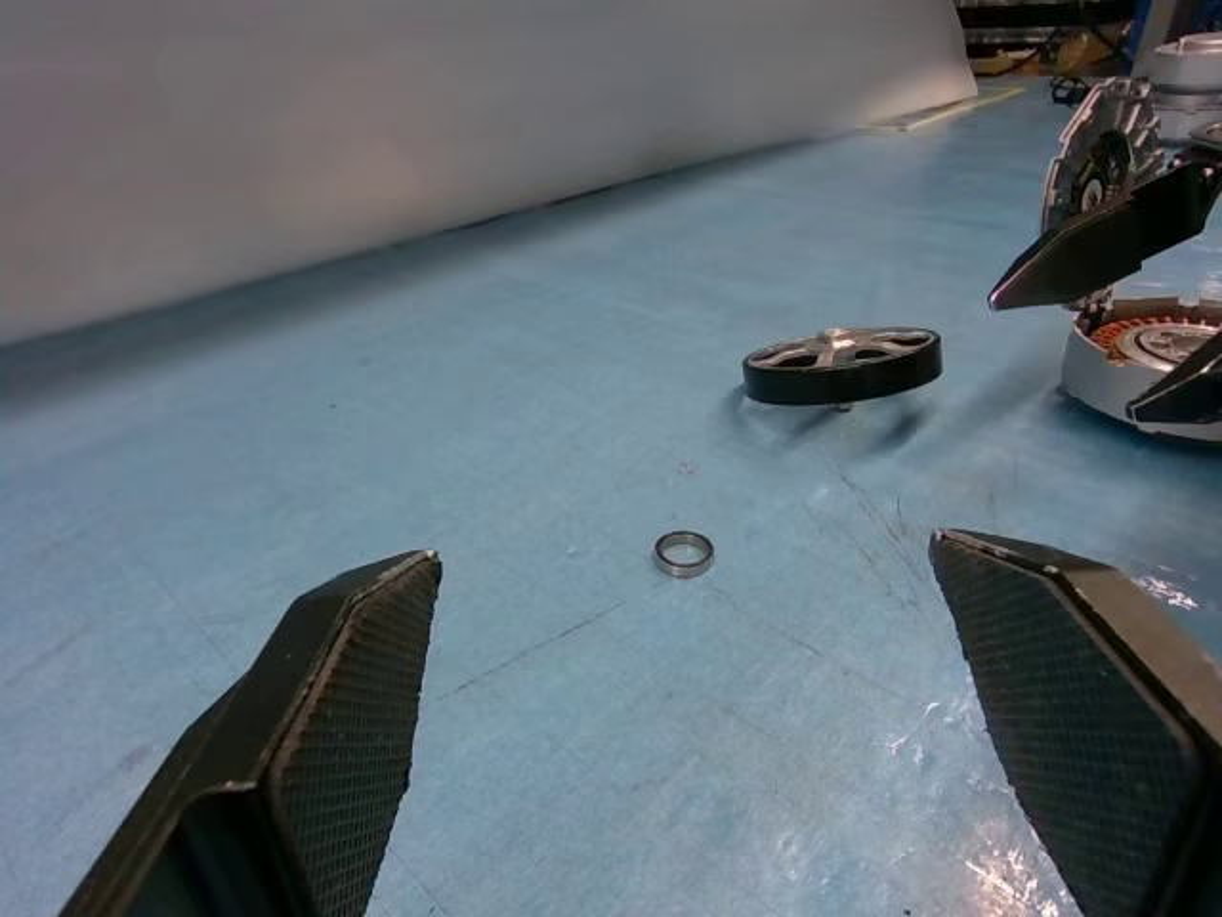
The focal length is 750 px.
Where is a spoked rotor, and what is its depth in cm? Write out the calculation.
Pixel: (841, 362)
Opposite edges: (743, 367), (942, 367)
Size in the image = 942 - 743 = 199 px
Real size ≈ 7.7 cm
Distance = focal length * real size / size in the image = 750 * 7.7 / 199 = 29.0 cm
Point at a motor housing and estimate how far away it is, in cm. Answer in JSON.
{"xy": [1148, 362], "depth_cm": 28.1}
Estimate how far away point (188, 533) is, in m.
0.276
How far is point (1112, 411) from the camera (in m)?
0.291
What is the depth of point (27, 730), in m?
0.203
